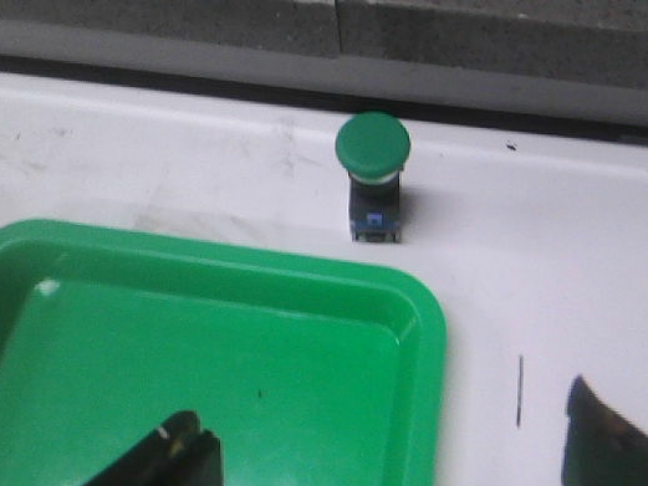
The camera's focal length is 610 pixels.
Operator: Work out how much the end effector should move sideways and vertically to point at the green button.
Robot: left by 0.6 cm and up by 2.9 cm
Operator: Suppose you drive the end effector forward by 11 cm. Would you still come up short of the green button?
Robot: yes
